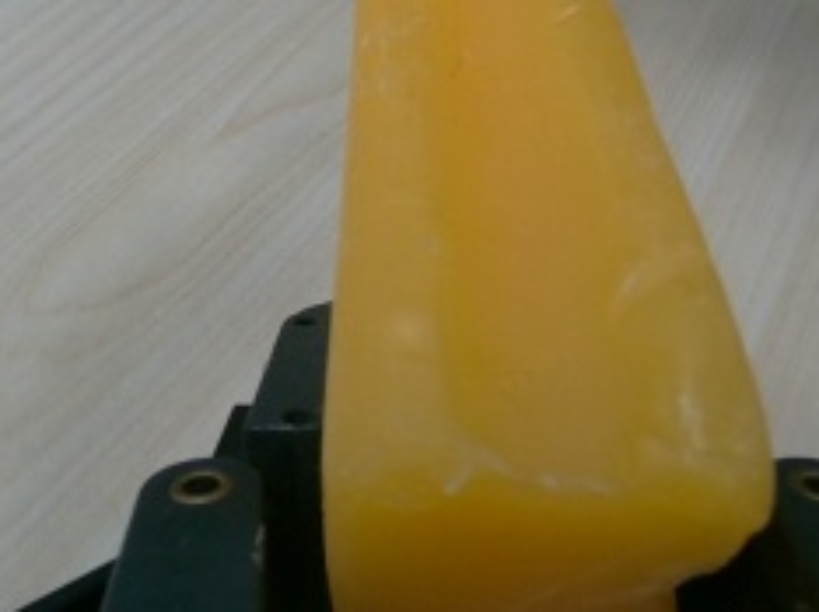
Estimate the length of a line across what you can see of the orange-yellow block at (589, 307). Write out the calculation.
Actual size ≈ 3.5 cm
Endpoints: (337, 307), (726, 307)
Size in pixels = 726 - 337 = 389 px
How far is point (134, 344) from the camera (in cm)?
17.5
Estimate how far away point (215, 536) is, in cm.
6.6
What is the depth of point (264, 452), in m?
0.08
